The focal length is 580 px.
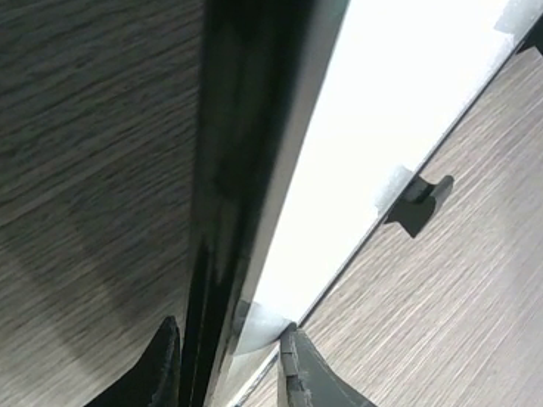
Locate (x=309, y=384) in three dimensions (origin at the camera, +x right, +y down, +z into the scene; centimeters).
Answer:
(0.6, 3.1, 9.8)

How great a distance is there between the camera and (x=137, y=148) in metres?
0.169

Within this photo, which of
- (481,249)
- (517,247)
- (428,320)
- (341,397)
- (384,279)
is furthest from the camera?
(517,247)

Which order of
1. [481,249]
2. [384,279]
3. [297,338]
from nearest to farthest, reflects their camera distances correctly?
1. [297,338]
2. [384,279]
3. [481,249]

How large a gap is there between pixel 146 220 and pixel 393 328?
144mm

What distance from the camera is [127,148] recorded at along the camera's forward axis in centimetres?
16.7

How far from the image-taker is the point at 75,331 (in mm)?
159

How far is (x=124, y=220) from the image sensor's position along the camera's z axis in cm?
16.8

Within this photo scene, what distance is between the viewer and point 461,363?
31.8 cm

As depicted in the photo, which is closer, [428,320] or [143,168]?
[143,168]

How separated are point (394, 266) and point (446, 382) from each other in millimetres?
90

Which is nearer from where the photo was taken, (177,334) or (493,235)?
(177,334)

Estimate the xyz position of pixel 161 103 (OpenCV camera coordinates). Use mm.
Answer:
(-33, -29, 174)

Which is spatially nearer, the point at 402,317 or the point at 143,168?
the point at 143,168

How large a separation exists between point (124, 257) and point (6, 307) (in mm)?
36

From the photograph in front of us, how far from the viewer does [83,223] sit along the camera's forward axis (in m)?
0.159

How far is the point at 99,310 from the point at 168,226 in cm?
3.3

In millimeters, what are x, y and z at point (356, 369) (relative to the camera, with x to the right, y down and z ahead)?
(37, 73, 252)

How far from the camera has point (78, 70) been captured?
0.155 meters

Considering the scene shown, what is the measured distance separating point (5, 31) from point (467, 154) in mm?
227

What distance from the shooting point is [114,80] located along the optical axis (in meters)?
0.163

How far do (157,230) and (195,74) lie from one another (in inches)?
1.95

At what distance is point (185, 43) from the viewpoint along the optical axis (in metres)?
0.178
